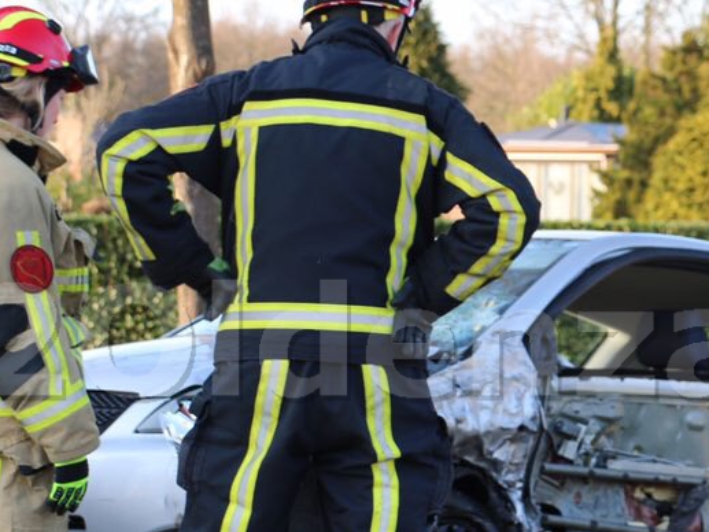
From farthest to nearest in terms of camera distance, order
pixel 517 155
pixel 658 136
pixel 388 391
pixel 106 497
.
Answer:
pixel 517 155 → pixel 658 136 → pixel 106 497 → pixel 388 391

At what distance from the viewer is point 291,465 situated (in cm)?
417

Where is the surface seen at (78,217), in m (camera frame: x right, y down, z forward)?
(-3.08, -0.54, 21.91)

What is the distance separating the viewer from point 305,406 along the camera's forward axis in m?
4.14

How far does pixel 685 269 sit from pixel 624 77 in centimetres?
4694

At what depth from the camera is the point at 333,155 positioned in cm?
419

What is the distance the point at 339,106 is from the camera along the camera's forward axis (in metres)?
4.19

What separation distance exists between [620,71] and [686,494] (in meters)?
47.1

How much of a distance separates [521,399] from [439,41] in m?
41.6

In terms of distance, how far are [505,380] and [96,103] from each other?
3040 cm

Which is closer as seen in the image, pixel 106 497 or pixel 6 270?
pixel 6 270

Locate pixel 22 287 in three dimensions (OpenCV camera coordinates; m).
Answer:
(-0.74, 0.05, 4.37)

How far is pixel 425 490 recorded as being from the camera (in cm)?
425

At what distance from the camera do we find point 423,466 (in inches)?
168

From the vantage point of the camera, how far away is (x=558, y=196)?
53.4 metres

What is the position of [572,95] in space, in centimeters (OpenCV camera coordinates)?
(651, -510, 5793)

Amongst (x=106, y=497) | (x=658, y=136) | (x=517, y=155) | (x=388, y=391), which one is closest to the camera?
(x=388, y=391)

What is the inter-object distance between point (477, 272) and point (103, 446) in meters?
2.67

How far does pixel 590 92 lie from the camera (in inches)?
2170

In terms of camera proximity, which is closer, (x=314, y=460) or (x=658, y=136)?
(x=314, y=460)

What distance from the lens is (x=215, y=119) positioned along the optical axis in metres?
4.25

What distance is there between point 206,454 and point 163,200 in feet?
1.88
